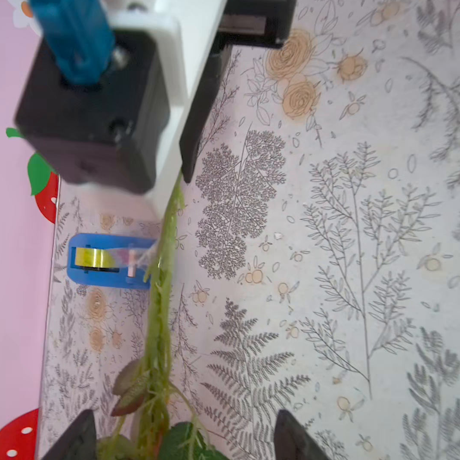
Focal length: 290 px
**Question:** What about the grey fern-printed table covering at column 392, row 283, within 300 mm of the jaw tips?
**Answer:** Yes.

